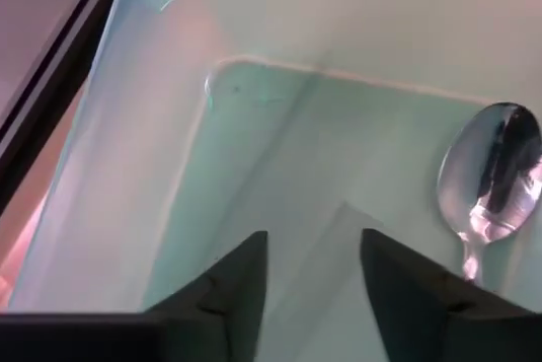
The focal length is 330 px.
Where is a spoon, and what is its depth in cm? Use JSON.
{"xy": [492, 185], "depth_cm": 13.6}
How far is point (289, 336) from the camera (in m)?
0.16
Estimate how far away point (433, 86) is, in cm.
15.9
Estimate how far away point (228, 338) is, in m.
0.06
